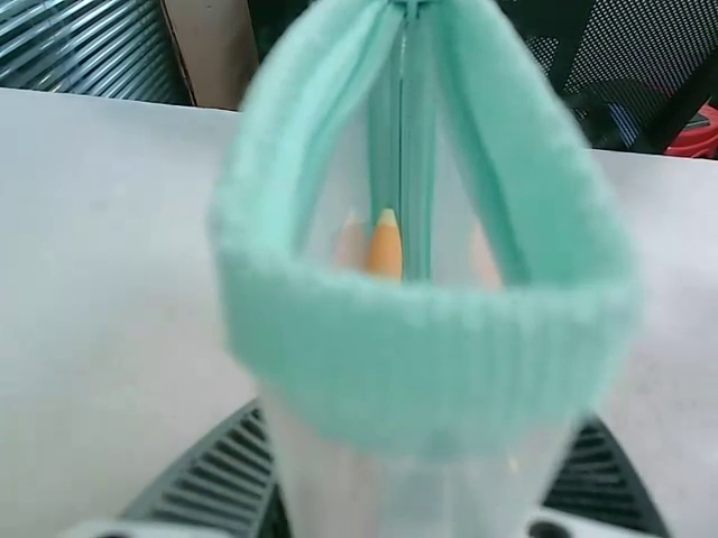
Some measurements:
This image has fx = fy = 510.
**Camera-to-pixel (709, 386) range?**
Roughly 0.268m.

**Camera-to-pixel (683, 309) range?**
Roughly 0.299m.

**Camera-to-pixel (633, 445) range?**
Roughly 0.244m.

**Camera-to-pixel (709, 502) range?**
Roughly 0.228m.

